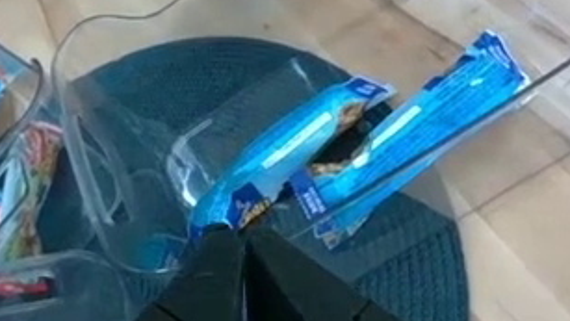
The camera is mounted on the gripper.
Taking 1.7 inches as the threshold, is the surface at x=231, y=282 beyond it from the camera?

Yes.

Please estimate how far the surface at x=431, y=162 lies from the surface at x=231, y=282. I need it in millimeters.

Around 253 millimeters, point to point.

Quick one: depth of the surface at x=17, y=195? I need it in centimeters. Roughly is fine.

Looks like 38 centimeters.

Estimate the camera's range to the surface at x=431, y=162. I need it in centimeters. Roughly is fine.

Roughly 32 centimeters from the viewpoint.

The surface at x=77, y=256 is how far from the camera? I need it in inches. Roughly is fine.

Depth: 9 inches.

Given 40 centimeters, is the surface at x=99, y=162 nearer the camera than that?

Yes.

